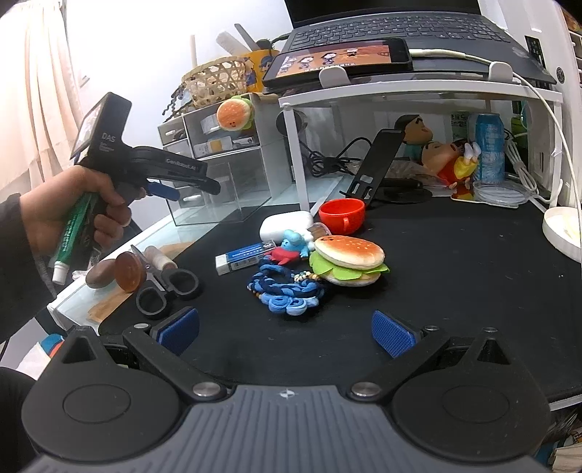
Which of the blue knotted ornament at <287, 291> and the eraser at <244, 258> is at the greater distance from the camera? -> eraser
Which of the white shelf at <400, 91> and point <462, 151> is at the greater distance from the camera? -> point <462, 151>
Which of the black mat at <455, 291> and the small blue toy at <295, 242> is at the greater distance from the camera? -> small blue toy
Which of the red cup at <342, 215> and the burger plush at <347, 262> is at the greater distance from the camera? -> red cup
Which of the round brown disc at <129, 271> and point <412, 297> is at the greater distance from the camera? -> round brown disc at <129, 271>
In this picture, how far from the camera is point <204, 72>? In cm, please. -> 35.9
